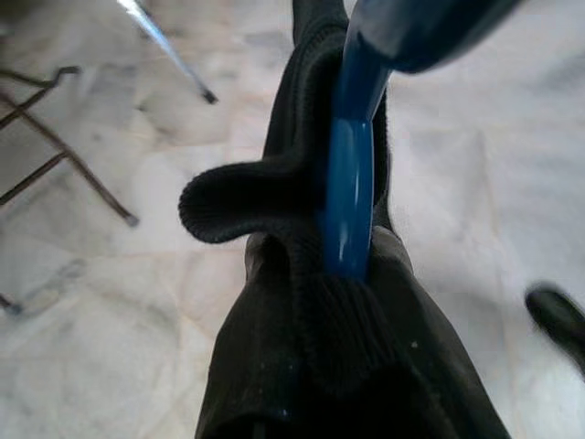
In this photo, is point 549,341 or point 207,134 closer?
point 549,341

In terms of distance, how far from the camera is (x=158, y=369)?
2.678 feet

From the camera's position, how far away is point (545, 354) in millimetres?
622

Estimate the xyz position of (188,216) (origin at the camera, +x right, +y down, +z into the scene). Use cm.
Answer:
(-1.9, -0.1, 6.8)

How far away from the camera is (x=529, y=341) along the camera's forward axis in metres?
0.63

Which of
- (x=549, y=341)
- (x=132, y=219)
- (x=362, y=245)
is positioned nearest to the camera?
(x=362, y=245)

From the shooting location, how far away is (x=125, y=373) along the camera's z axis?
32.77 inches

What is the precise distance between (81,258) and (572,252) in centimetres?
107.9

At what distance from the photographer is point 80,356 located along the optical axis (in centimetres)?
87.0

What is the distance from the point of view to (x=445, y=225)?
0.74 meters

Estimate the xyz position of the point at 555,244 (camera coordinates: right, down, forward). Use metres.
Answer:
(0.474, 0.046, 0.671)

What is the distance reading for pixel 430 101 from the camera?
83.9cm

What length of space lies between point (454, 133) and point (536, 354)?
0.46 metres

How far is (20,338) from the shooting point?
92.7cm

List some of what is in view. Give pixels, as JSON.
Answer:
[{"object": "blue hanger", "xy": [350, 183]}]

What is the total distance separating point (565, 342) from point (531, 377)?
7.9 centimetres

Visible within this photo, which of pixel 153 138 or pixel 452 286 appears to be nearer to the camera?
pixel 452 286

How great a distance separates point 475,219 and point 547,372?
285mm
